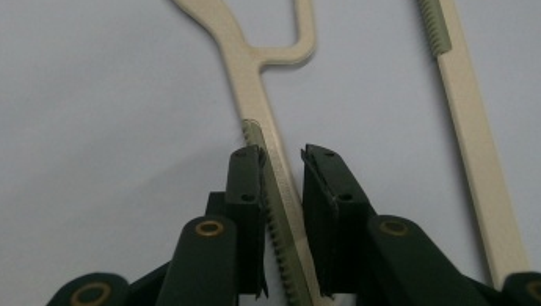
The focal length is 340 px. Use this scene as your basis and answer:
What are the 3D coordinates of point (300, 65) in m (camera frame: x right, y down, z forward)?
(0.010, -0.029, 0.113)

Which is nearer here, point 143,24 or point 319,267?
point 319,267

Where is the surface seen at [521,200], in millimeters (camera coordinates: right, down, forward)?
(72, 14, 103)

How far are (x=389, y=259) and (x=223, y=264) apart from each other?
0.029 metres

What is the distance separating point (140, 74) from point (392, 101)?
79mm

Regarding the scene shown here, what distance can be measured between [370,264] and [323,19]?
9.1cm

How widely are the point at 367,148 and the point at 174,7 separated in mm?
81

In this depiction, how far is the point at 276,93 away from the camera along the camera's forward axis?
0.106 metres

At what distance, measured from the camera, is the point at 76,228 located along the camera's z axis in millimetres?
85

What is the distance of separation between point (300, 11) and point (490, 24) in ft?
0.245

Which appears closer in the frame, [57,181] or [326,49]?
[57,181]

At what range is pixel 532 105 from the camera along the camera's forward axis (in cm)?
11.7

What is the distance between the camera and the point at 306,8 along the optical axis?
4.78 inches

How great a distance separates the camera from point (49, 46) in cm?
10.4

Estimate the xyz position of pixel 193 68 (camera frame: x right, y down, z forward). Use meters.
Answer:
(-0.024, -0.027, 0.106)

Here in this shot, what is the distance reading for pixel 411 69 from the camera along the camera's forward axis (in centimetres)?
11.7

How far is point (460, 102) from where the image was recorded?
110 mm

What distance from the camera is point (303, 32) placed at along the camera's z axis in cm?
11.6

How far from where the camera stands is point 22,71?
0.321 feet

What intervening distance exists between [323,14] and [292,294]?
0.096 m

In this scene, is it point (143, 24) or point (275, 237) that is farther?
point (143, 24)
